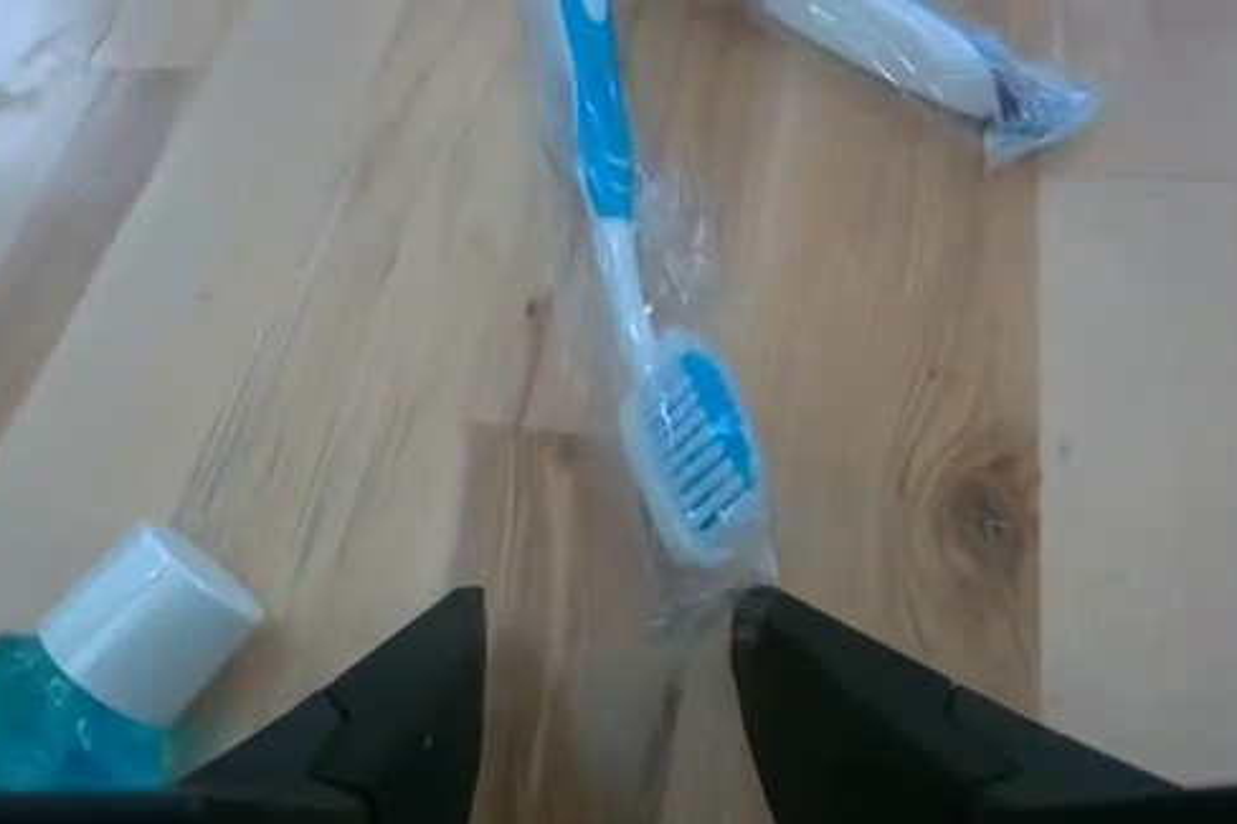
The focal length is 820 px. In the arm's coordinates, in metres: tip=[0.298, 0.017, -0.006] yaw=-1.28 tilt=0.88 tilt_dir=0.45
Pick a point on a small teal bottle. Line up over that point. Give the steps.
Small teal bottle: at (29, 698)
Going straight down, the gripper lands at: (624, 624)
Error right in the picture ≈ -0.076 m
Error up in the picture ≈ -0.012 m
Picture right, in the arm's axes = (cos(yaw), sin(yaw)) = (cos(-1.28), sin(-1.28)) = (0.287, -0.958)
Picture up, in the arm's axes = (-sin(yaw), cos(yaw)) = (0.958, 0.287)
Move = error right × picture right + error up × picture up = -0.076 × (0.287, -0.958) + (-0.012) × (0.958, 0.287) = (-0.033, 0.069) m
Goal = tip + move = (0.298, 0.017) + (-0.033, 0.069) = (0.265, 0.086) m
Length of the move = √((-0.033)² + 0.069²) = 0.076 m
Lined up before moving (within 0.02 m)? 0.076 ≥ 0.02, so no
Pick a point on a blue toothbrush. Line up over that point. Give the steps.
Blue toothbrush: at (698, 457)
Going straight down, the gripper lands at: (624, 624)
Error right in the picture ≈ 0.013 m
Error up in the picture ≈ 0.018 m
Picture right, in the arm's axes = (cos(yaw), sin(yaw)) = (cos(-1.28), sin(-1.28)) = (0.287, -0.958)
Picture up, in the arm's axes = (-sin(yaw), cos(yaw)) = (0.958, 0.287)
Move = error right × picture right + error up × picture up = 0.013 × (0.287, -0.958) + 0.018 × (0.958, 0.287) = (0.021, -0.007) m
Goal = tip + move = (0.298, 0.017) + (0.021, -0.007) = (0.319, 0.010) m
Length of the move = √(0.021² + (-0.007)²) = 0.022 m
Lined up before moving (within 0.02 m)? 0.022 ≥ 0.02, so no
